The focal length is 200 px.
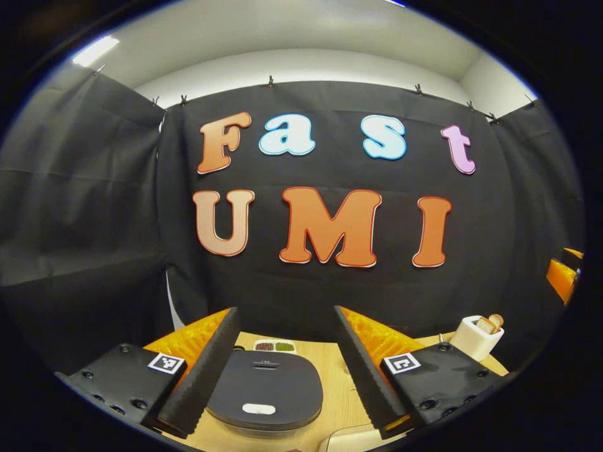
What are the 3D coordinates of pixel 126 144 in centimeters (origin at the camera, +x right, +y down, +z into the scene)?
(-81.2, -45.6, 60.1)

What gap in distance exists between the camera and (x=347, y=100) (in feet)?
2.259

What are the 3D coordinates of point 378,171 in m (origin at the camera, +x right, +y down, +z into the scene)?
(0.283, -0.226, 0.670)

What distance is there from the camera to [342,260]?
2.305ft

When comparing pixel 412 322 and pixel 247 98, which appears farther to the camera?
pixel 247 98

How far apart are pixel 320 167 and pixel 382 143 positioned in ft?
0.902

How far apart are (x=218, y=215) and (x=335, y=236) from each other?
1.672ft

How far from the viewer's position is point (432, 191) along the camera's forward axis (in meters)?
0.664

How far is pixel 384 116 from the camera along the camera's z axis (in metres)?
0.655

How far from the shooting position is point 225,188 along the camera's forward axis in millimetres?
818

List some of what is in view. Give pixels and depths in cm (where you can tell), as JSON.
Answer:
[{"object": "small white dish", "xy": [274, 346], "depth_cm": 64.7}, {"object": "white chopstick holder", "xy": [476, 338]}, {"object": "white button", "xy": [259, 408]}]

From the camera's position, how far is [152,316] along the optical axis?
2.415ft

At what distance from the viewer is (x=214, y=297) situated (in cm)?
87.1

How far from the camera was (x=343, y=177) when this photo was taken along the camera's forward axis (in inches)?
27.46

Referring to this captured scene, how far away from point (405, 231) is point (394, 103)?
24.50 inches

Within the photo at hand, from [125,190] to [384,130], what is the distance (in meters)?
1.137
